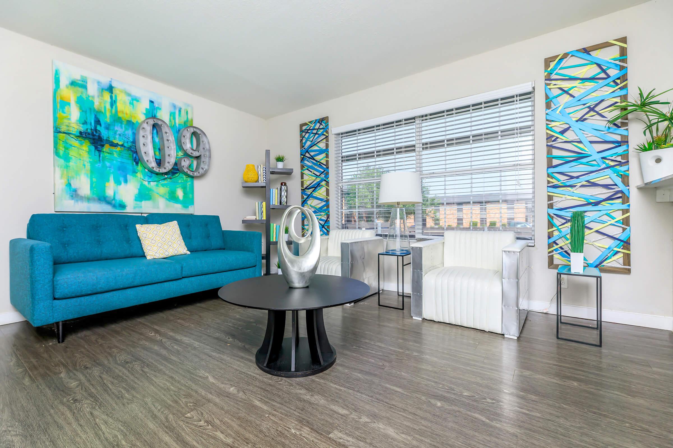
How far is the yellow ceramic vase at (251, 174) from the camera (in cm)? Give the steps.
Edge pixels: (250, 164), (250, 182)
Actual size ≈ 26.8 cm
Size in the image = 182 - 164 = 18 px
Focal length ≈ 310 px
Distance from the camera = focal length · actual size / size in the image = 310 · 26.8 / 18 = 461.6 cm
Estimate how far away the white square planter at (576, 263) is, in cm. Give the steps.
Edge pixels: (577, 252), (576, 273)
Actual size ≈ 14.8 cm
Size in the image = √((577 - 576)² + (273 - 252)²) = 21 px
Distance from the camera = focal length · actual size / size in the image = 310 · 14.8 / 21 = 218.5 cm
